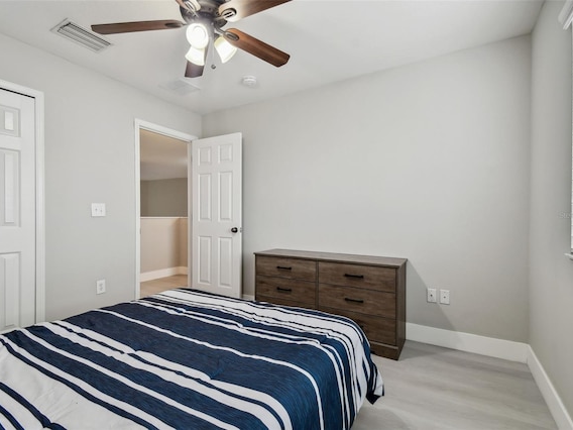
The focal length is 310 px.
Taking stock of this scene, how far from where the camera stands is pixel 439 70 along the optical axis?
110 inches

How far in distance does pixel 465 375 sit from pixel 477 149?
1.77 metres

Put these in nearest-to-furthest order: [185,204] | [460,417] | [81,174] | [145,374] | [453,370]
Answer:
[145,374] < [460,417] < [453,370] < [81,174] < [185,204]

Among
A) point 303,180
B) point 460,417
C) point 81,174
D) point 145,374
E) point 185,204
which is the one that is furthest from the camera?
point 185,204

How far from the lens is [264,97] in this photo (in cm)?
366

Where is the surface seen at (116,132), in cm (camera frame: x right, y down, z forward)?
(-177, -85, 312)

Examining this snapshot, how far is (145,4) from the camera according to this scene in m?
2.00

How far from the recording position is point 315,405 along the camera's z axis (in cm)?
109

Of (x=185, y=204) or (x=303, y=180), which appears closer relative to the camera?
(x=303, y=180)

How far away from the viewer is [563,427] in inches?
65.1

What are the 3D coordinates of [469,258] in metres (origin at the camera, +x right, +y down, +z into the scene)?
(1.55, 0.37, 2.69)

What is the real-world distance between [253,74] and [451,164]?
2.02 meters

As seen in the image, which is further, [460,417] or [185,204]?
[185,204]

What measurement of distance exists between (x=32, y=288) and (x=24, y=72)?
177 centimetres

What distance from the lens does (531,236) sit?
243 cm

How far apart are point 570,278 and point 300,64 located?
2485 millimetres

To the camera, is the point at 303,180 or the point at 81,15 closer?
the point at 81,15

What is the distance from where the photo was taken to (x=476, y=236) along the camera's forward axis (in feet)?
8.74

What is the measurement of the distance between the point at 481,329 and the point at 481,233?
0.80 metres

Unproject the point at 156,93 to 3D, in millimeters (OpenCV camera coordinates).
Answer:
(-1481, -1385, 3445)

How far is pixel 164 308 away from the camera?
5.92ft

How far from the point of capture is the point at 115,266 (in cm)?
310

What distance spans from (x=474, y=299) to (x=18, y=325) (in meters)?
3.74
